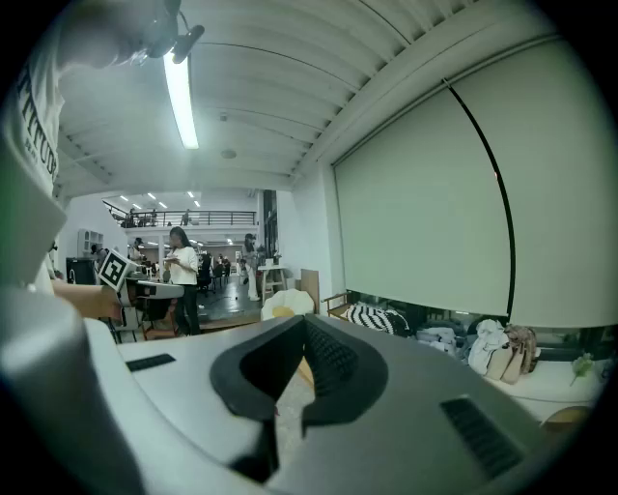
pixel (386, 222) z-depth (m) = 1.40
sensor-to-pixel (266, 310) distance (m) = 2.33
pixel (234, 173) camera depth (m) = 2.56
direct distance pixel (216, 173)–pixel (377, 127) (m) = 2.78
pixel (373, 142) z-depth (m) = 1.41
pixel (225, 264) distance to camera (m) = 4.86
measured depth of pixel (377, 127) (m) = 1.30
